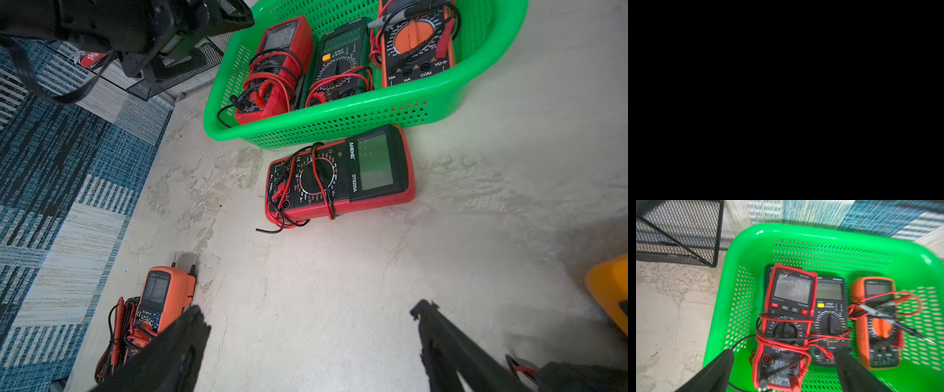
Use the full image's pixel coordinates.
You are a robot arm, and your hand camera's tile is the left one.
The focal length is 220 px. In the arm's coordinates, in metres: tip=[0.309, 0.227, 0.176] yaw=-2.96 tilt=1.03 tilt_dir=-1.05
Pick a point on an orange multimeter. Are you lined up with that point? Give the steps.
Orange multimeter: at (160, 295)
Where the gripper would land if lowered straight down: (388, 320)
Gap right in the image ≈ -0.329 m
Gap up in the image ≈ 0.025 m
Image right, in the arm's axes = (cos(yaw), sin(yaw)) = (cos(-2.96), sin(-2.96)) = (-0.984, -0.181)
Image up, in the arm's axes = (-sin(yaw), cos(yaw)) = (0.181, -0.984)
Move = gap right × image right + gap up × image up = -0.329 × (-0.984, -0.181) + 0.025 × (0.181, -0.984) = (0.328, 0.035) m
New position = tip + move = (0.309, 0.227) + (0.328, 0.035) = (0.637, 0.262) m
Length of the move = √(0.328² + 0.035²) = 0.330 m
Lined up (within 0.02 m)? 0.330 ≥ 0.02, so no
